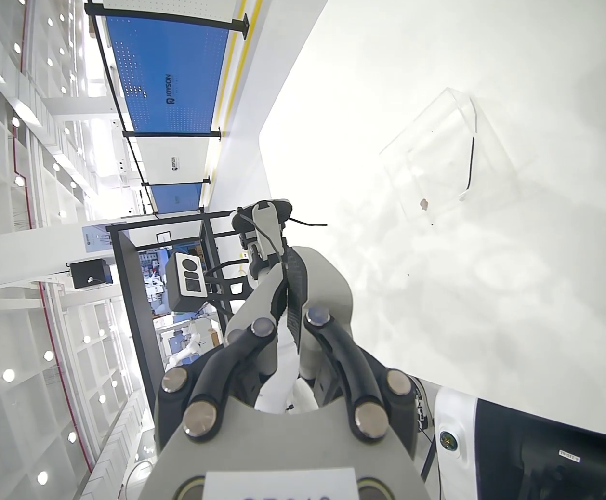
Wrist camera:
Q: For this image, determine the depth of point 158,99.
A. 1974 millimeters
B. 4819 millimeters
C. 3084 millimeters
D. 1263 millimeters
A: A
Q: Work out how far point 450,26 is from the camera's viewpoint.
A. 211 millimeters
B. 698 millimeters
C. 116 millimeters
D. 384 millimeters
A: A
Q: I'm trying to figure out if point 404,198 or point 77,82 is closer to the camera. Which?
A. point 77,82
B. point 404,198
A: B
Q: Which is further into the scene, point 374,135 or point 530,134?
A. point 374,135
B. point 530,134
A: A
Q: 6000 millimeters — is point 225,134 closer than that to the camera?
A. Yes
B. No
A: A
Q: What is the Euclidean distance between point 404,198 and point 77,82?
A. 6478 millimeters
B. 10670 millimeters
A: A
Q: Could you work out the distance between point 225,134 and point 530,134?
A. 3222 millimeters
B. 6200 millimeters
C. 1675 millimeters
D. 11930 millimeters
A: A
